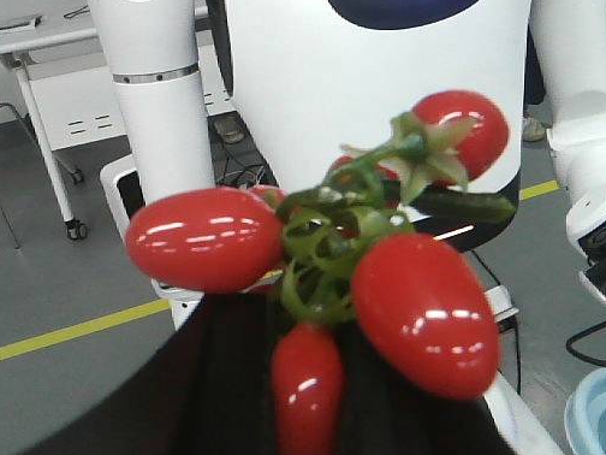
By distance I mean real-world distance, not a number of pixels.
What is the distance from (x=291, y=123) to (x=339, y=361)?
17.86 inches

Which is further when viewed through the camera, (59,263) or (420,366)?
(59,263)

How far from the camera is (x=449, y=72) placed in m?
0.513

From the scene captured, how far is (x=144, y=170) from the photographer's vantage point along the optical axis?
0.591 m

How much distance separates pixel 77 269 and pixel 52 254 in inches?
7.92

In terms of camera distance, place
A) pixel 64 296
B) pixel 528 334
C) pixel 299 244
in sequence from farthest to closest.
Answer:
pixel 64 296
pixel 528 334
pixel 299 244

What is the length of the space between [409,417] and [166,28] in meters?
0.502

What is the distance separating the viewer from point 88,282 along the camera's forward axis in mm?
2171

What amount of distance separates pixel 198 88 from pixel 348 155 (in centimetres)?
49.5

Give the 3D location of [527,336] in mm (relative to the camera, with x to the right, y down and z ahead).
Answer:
(597, 288, 1605)

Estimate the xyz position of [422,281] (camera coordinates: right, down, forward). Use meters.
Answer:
(0.017, 0.008, 0.087)

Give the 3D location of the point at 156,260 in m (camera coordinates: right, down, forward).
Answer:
(-0.026, 0.006, 0.106)

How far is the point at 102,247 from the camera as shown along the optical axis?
2356 millimetres

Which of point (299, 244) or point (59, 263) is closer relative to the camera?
point (299, 244)

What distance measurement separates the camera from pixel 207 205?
0.352 feet

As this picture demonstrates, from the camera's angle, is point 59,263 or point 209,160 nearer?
point 209,160

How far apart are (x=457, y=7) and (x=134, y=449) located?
0.490 metres

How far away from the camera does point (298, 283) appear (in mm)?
105

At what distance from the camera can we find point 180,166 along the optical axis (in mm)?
588

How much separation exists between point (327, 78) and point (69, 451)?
18.05 inches

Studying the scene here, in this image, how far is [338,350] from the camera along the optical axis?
9.9cm

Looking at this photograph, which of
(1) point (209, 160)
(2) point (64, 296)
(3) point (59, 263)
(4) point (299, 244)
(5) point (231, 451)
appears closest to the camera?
(5) point (231, 451)

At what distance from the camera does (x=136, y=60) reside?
1.749 feet
